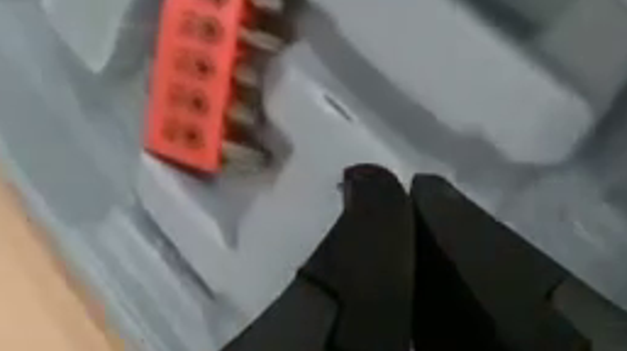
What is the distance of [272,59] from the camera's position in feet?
0.543

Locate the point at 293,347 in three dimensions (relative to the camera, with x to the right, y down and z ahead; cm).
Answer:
(-0.1, 1.3, 6.3)

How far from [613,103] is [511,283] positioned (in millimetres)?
64

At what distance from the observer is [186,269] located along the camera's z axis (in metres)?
0.187

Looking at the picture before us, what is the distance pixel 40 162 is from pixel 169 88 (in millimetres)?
53

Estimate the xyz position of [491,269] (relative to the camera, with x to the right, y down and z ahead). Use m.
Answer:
(0.017, 0.009, 0.076)

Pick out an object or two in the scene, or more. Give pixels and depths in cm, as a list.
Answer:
- red bit holder (211,37): 16.6 cm

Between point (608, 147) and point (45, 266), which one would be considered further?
point (45, 266)

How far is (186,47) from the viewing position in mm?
168

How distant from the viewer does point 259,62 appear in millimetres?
167

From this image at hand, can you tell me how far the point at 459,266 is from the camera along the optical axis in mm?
78

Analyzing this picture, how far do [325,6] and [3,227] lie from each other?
0.441ft

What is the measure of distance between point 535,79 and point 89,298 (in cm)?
14.0

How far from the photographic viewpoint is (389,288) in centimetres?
7.3

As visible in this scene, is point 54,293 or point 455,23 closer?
point 455,23

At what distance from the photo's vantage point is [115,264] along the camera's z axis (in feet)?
0.642

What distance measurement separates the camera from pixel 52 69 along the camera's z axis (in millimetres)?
208

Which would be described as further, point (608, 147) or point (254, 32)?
point (254, 32)
